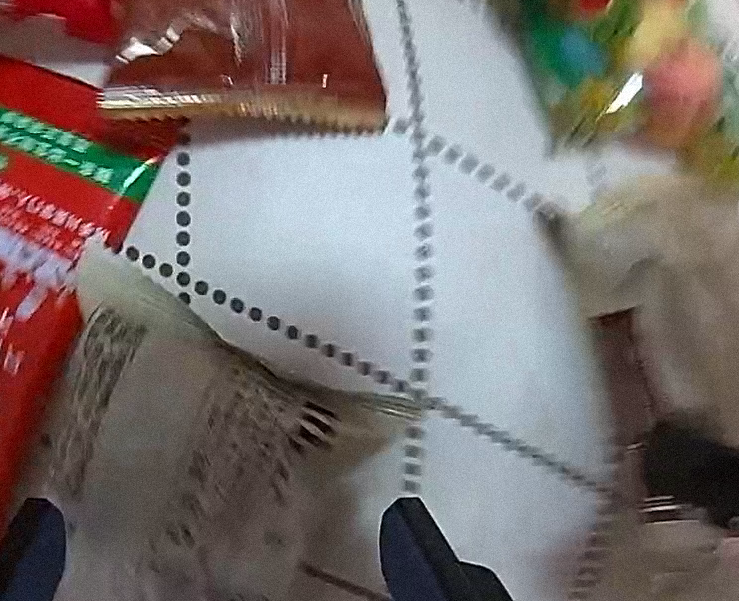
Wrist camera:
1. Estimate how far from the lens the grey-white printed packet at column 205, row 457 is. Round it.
Looks like 14 cm.
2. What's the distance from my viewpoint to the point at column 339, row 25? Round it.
15 cm.
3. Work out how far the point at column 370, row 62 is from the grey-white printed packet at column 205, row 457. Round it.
Best guess: 11 cm.
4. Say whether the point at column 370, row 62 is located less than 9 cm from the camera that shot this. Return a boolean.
False
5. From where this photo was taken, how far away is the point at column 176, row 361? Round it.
The depth is 14 cm.
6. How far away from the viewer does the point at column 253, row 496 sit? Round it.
14 cm, roughly.
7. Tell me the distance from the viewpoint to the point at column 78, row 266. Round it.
Depth: 14 cm.
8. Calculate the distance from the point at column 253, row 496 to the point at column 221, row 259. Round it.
Roughly 6 cm.
